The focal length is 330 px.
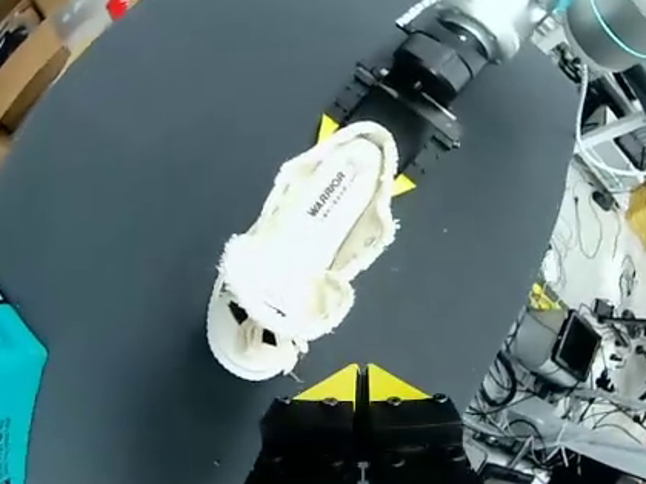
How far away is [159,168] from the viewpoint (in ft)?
1.007

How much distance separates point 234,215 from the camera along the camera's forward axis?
313mm

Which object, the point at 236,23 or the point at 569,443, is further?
the point at 569,443

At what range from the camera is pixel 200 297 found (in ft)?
0.978

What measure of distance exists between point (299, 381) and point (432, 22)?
37.4 centimetres

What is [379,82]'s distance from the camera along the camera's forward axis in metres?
0.302

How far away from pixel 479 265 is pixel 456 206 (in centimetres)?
7.4

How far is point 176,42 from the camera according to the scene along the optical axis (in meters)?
0.327

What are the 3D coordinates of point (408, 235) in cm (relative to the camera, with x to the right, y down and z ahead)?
(9.0, -0.7, 33.6)

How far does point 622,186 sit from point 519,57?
5.033 ft

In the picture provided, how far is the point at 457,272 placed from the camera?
13.37 inches

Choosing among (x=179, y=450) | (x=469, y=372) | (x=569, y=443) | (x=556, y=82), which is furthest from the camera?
(x=569, y=443)

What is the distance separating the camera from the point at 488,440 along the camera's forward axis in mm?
900

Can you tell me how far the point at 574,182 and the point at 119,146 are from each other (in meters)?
1.888

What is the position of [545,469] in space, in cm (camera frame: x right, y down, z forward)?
(79.3, 85.8, 77.0)

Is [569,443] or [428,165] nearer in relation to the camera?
[428,165]

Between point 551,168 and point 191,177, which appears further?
point 551,168

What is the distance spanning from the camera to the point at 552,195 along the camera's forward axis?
379mm

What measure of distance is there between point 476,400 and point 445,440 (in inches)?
44.86

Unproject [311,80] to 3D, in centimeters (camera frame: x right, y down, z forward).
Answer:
(-1.8, -18.6, 34.3)

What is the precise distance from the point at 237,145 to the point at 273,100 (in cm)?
6.5

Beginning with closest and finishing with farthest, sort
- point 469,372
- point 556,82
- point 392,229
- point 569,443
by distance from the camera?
point 392,229
point 469,372
point 556,82
point 569,443

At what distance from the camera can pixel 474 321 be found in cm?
33.6
